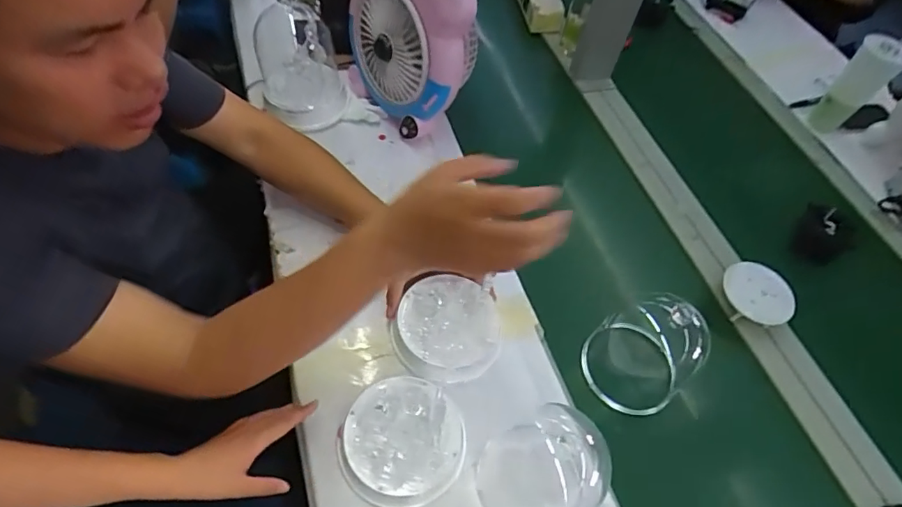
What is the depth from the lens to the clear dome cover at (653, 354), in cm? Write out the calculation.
Opposite edges: (598, 398), (692, 304)
Physical size across the line of sight ~ 16.8 cm
Apparent size = sqrt((692 - 598)**2 + (398 - 304)**2) = 133 px
Focal length ~ 530 px
Depth = focal length * physical size / apparent size = 530 * 16.8 / 133 = 66.9 cm
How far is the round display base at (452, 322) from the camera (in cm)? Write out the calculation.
Opposite edges: (389, 329), (500, 329)
Physical size across the line of sight ~ 14.9 cm
Apparent size = 500 - 389 = 111 px
Depth = focal length * physical size / apparent size = 530 * 14.9 / 111 = 71.1 cm
